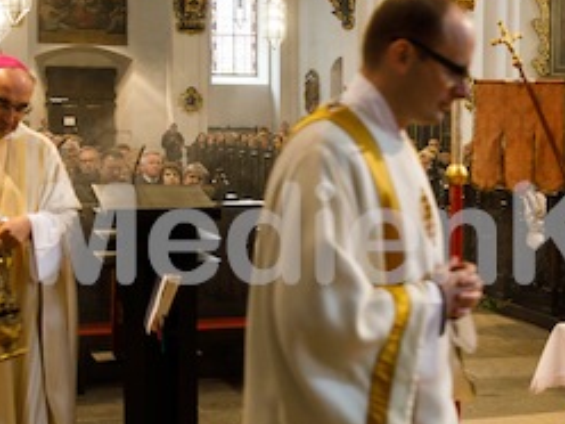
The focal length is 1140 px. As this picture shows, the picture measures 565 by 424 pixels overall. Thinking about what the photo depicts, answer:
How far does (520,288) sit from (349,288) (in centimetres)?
858

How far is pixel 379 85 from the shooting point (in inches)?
91.4

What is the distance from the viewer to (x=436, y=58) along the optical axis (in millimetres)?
2254

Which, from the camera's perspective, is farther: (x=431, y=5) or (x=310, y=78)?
(x=310, y=78)

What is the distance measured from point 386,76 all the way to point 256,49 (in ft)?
87.9

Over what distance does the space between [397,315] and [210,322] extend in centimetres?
595

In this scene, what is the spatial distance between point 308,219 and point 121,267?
2.78 metres

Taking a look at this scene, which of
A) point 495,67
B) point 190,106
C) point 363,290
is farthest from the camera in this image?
point 190,106

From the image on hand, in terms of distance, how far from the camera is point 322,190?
2173 millimetres

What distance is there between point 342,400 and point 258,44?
2710cm

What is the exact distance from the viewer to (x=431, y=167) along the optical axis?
43.4 ft

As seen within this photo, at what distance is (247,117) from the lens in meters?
28.6

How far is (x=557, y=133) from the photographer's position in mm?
4516

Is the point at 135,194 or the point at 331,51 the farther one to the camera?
the point at 331,51

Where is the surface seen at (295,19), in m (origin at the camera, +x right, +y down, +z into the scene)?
(0.33, -4.79, 28.41)

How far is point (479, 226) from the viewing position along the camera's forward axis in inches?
439

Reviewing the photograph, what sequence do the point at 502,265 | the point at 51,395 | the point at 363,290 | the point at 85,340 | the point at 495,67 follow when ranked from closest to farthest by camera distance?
the point at 363,290 < the point at 51,395 < the point at 85,340 < the point at 502,265 < the point at 495,67

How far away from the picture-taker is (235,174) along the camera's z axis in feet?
58.2

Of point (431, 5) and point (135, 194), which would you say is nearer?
point (431, 5)

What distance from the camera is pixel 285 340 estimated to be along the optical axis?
85.8 inches

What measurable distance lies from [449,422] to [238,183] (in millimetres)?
15090

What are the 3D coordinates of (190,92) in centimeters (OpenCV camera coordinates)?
(-198, -258, 2479)

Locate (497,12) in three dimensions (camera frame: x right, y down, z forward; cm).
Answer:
(301, -278, 1575)
